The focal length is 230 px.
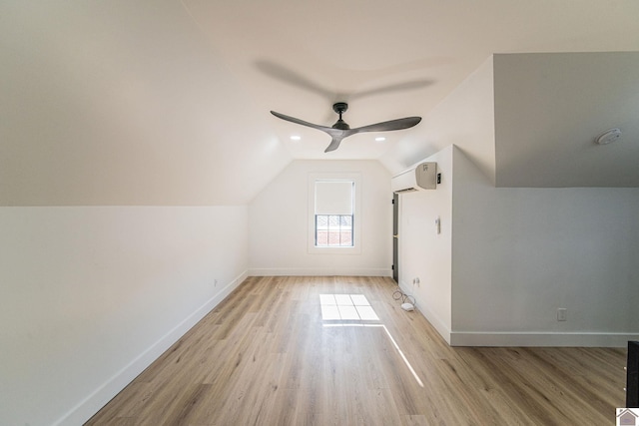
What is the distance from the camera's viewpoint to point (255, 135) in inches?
111

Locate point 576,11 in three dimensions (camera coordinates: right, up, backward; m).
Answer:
(1.36, 1.06, -1.23)

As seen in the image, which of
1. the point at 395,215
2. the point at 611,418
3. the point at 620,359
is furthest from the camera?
the point at 395,215

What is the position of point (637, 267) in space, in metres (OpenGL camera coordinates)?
(3.26, -0.56, -2.40)

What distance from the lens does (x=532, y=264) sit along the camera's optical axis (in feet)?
8.02

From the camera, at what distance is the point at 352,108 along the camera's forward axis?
2.43 m

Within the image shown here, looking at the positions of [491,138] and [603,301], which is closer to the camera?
[491,138]

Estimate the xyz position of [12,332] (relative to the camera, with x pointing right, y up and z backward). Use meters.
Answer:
(-1.64, -0.64, -1.25)

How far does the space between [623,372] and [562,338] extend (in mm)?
419

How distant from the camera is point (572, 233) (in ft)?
7.98

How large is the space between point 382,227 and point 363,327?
250 centimetres

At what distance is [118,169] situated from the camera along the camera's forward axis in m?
1.60

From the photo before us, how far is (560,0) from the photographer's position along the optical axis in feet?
3.83

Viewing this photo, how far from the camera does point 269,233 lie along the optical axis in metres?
5.01

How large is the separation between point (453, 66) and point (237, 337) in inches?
129

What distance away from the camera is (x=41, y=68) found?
3.12 ft

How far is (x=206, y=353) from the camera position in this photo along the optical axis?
2.33m

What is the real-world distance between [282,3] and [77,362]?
2.53 m

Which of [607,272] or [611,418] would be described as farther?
[607,272]

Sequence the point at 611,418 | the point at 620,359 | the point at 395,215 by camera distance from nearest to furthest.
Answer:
the point at 611,418
the point at 620,359
the point at 395,215

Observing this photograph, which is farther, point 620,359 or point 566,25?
point 620,359

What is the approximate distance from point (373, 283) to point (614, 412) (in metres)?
3.02

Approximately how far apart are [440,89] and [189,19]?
196 cm
